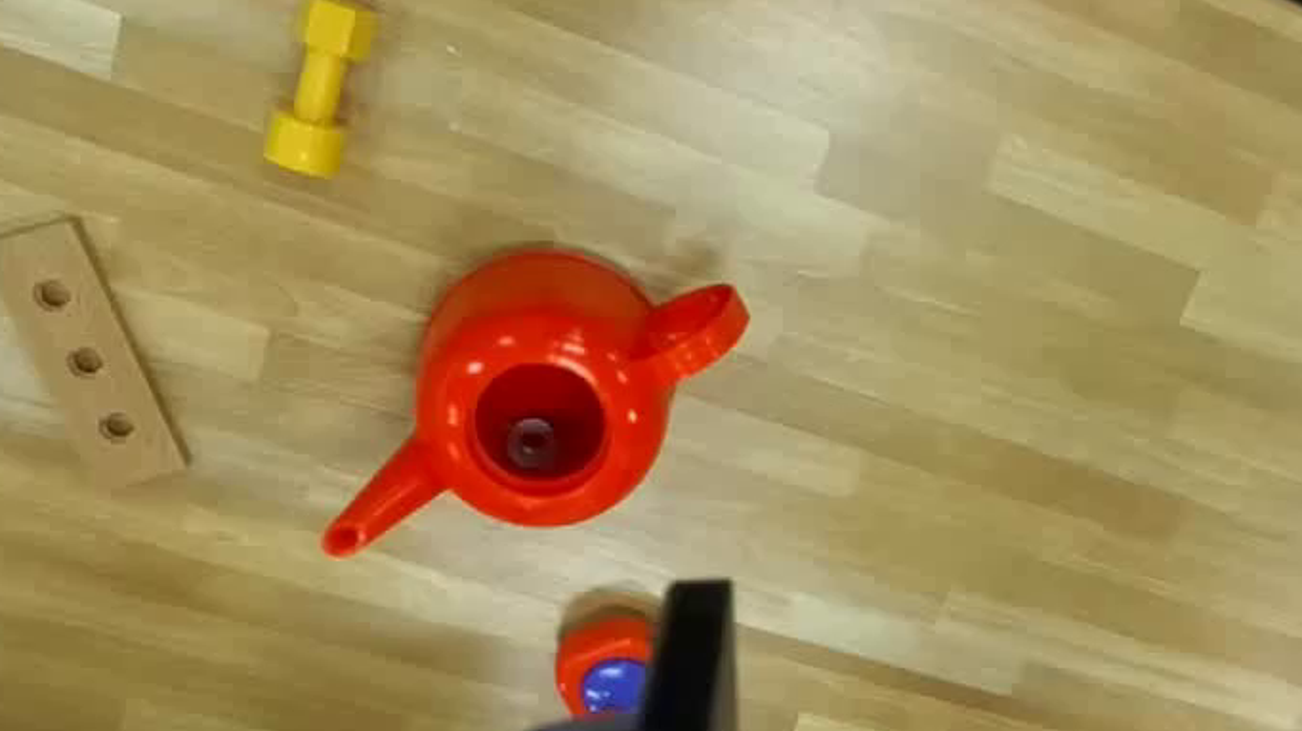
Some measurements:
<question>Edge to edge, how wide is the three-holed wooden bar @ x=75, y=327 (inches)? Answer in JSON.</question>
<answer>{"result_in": 1.7}</answer>
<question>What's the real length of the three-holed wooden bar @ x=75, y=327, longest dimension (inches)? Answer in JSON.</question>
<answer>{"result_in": 4.6}</answer>
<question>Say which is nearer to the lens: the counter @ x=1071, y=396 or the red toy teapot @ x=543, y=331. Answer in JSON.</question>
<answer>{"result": "red toy teapot"}</answer>
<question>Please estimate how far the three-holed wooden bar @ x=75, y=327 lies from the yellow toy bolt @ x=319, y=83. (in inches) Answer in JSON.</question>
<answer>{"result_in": 6.0}</answer>
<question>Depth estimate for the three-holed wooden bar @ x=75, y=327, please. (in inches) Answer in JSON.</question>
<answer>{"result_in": 23.0}</answer>
